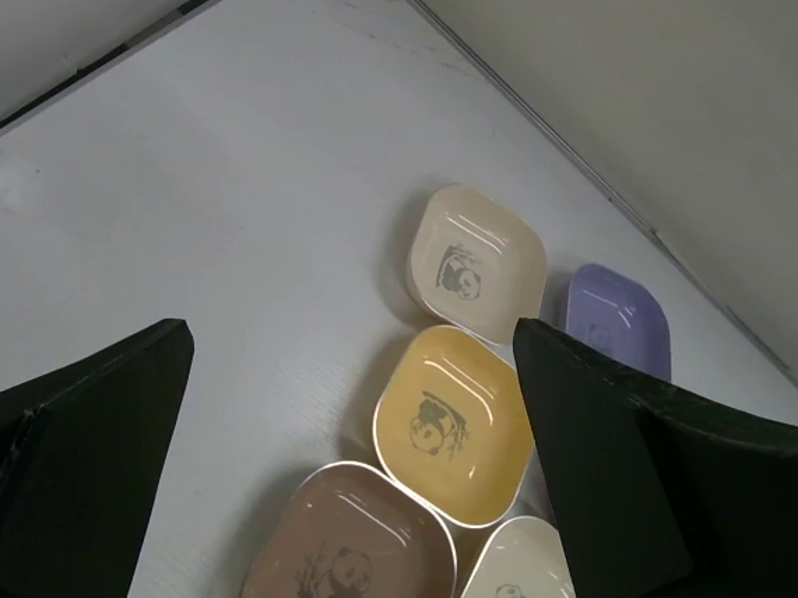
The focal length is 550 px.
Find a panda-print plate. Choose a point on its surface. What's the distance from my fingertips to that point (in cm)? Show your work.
Where the fingertips would meet: pixel (349, 330), depth: about 14.9 cm
Panda-print plate: pixel (354, 538), depth: about 40.6 cm
Ahead = object depth - fingertip depth = 40.6 - 14.9 = 25.7 cm
Right of the fingertips: about -0.7 cm
Down from the fingertips: about 18.4 cm
Straight-line distance = sqrt(ahead^2 + right^2 + down^2) = sqrt(25.7^2 + (-0.7)^2 + 18.4^2) = 31.6 cm
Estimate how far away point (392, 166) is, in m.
0.545
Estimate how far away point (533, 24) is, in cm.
60.7
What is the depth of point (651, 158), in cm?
64.1
